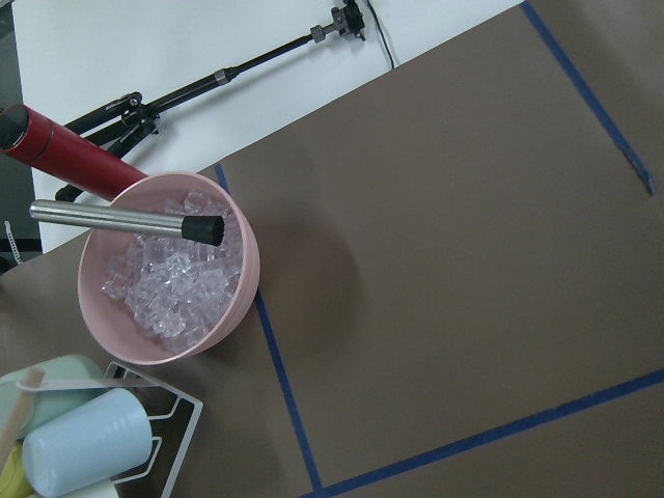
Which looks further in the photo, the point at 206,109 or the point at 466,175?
the point at 206,109

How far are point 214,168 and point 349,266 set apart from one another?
22.1 cm

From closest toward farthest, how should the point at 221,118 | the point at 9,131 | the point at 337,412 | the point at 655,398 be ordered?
the point at 655,398, the point at 337,412, the point at 9,131, the point at 221,118

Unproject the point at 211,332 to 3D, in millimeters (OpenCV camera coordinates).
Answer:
(-110, 73, 438)

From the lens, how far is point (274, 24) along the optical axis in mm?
755

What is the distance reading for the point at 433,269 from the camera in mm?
484

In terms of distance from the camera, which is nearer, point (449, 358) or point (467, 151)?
point (449, 358)

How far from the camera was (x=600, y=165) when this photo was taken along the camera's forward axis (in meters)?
0.457

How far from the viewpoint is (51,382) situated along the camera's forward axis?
16.59 inches

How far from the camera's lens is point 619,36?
1.579ft

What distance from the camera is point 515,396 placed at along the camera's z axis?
1.423 ft

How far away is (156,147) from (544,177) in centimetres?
57.9

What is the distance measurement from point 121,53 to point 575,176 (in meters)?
0.768

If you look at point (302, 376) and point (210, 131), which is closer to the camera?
point (302, 376)

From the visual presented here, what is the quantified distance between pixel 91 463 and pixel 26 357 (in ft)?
0.968

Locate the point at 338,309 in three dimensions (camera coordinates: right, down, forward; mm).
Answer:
(7, 61, 505)

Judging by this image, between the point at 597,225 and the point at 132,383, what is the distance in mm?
486

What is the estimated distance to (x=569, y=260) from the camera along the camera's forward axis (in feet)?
1.465

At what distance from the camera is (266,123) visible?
713 mm

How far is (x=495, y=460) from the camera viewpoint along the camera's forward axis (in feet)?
1.399

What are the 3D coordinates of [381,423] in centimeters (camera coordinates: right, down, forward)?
(4.7, 16.6, 46.5)

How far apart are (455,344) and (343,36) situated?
0.486 meters

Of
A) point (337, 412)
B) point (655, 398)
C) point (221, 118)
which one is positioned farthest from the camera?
point (221, 118)
